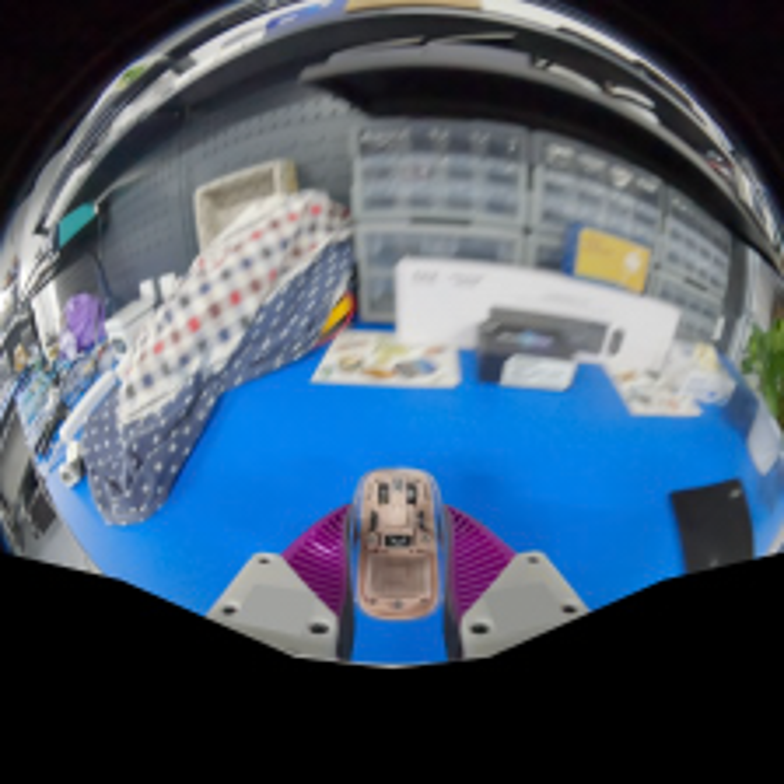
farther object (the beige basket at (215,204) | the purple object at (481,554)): The beige basket.
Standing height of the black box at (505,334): 0.064 m.
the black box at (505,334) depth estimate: 0.432 m.
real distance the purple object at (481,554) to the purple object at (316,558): 0.062 m.
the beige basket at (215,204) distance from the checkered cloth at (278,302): 0.463 m.
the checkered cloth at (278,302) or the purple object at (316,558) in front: The purple object.
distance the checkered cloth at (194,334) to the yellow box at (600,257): 0.610 m.
